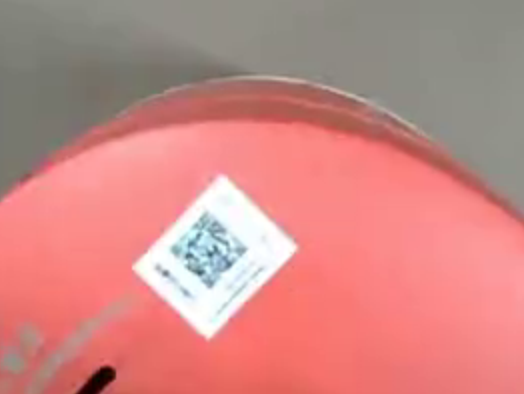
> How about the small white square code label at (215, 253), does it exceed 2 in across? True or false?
false
